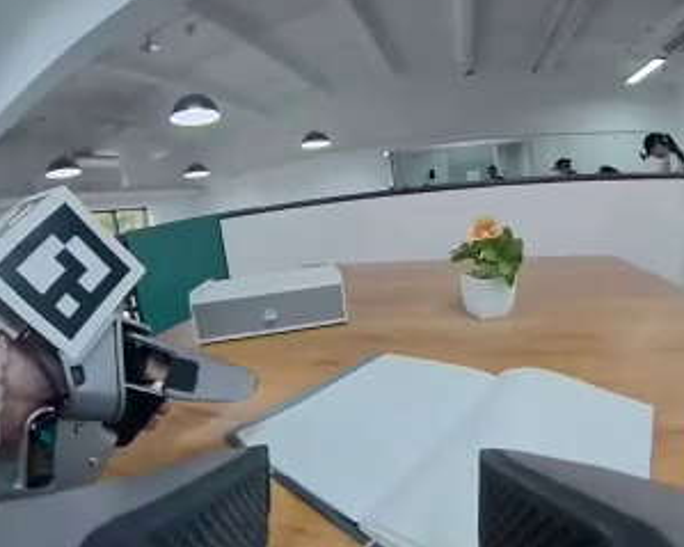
As seen in the photo, which lies farther from the camera: point (255, 303) or point (122, 97)?
=> Point (122, 97).
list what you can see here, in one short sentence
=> there's an open notebook, a potted flower, a white and grey box, a desk, gripper parts with a black and white marker, hanging lamps and some people in the background.
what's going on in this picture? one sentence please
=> a hand-held gripper is held over a wooden desk with an open blank notebook, a small box with a drawer and a potted flower, in a bright room with hanging lamps.
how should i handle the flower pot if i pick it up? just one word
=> gently
